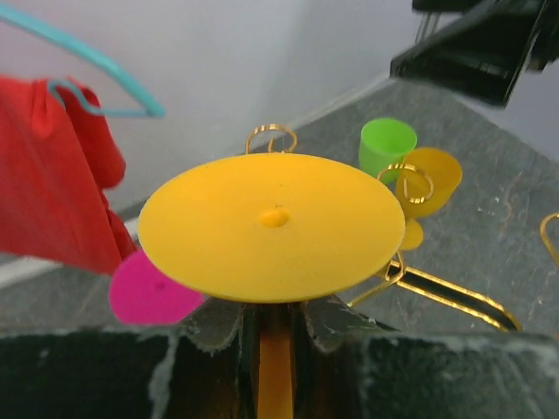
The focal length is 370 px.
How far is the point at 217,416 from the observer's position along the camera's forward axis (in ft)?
0.187

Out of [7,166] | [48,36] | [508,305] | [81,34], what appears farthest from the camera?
[508,305]

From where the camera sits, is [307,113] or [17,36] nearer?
[17,36]

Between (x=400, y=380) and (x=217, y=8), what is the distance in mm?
608

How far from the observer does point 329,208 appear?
0.349 ft

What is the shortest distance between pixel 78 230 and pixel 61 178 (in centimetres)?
6.2

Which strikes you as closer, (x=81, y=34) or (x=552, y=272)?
(x=81, y=34)

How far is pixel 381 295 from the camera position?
58.4 centimetres

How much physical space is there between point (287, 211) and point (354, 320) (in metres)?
0.038

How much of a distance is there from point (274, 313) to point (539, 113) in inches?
36.20

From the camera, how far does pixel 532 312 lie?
0.563m

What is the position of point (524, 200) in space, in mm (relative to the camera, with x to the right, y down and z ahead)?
(467, -18, 695)

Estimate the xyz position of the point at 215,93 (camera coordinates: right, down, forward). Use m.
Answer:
(-0.112, -0.203, 0.640)

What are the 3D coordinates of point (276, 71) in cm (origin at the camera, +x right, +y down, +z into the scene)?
(-0.5, -26.0, 69.1)

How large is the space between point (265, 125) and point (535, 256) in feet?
1.811

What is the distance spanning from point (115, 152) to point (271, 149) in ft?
1.508

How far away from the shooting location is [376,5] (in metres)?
0.742

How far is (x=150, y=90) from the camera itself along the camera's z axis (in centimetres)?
57.0

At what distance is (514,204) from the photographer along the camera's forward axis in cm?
68.9

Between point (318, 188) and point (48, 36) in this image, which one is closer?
point (318, 188)

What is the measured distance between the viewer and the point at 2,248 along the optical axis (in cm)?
42.6

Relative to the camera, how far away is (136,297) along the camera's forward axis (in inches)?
11.02

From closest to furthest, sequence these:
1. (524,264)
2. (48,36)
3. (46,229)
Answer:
(48,36) < (46,229) < (524,264)
